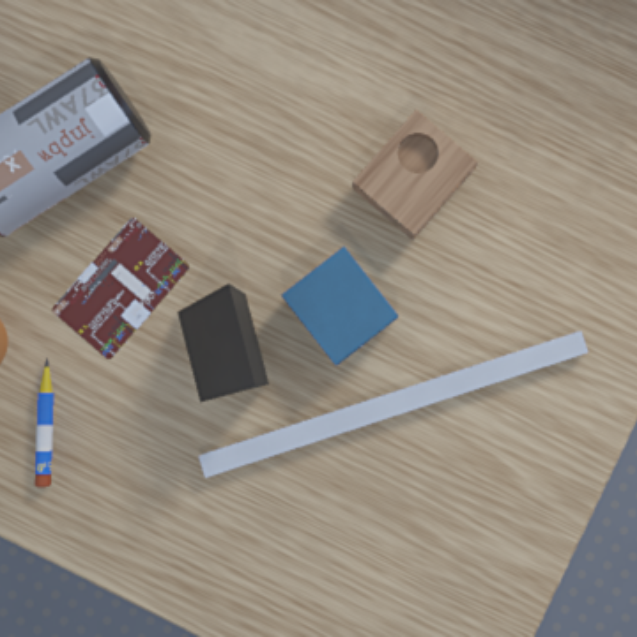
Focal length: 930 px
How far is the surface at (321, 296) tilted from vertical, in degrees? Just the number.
90
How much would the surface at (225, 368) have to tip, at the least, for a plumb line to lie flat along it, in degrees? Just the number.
33
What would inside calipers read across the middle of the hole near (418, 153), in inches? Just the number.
1
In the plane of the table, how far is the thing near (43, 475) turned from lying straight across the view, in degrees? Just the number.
89
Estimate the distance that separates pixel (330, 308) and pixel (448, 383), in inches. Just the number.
4
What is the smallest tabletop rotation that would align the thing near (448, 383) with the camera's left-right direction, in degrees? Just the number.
18
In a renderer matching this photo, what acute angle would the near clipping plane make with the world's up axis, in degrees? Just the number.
85
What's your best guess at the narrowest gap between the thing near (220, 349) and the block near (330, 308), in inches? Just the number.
1
